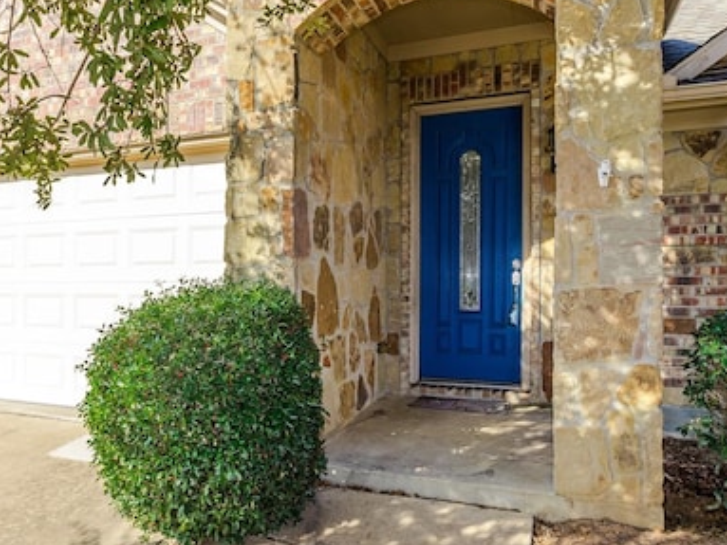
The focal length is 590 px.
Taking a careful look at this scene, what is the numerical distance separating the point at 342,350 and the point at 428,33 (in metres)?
2.65

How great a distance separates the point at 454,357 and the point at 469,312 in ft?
1.32

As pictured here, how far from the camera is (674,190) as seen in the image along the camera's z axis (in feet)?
15.0

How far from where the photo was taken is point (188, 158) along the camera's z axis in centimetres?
481

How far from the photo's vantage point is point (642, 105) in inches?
111

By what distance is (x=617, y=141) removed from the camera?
2849mm

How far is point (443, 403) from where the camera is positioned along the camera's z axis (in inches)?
187

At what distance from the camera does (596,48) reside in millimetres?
2898

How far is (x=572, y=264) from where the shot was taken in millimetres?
2885

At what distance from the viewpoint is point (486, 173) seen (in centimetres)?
501

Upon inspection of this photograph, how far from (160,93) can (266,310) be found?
3.60 feet

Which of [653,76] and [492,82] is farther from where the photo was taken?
[492,82]

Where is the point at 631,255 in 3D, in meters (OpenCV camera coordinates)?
(1.19, -0.07, 2.82)

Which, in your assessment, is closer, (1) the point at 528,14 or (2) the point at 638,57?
(2) the point at 638,57

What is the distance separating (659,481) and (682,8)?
5.65 meters

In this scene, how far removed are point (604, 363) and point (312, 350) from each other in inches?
53.6

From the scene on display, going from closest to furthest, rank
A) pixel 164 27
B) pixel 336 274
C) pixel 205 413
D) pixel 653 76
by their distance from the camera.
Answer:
pixel 164 27 < pixel 205 413 < pixel 653 76 < pixel 336 274

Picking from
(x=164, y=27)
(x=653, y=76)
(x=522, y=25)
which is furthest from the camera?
(x=522, y=25)

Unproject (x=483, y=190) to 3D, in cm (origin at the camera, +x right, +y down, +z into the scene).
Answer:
(96, -66, 501)

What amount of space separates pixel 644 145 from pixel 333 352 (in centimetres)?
213

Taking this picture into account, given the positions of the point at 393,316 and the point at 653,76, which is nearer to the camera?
the point at 653,76

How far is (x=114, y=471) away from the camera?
253 cm

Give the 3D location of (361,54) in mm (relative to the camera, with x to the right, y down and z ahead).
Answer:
(-34, -1628, 4497)
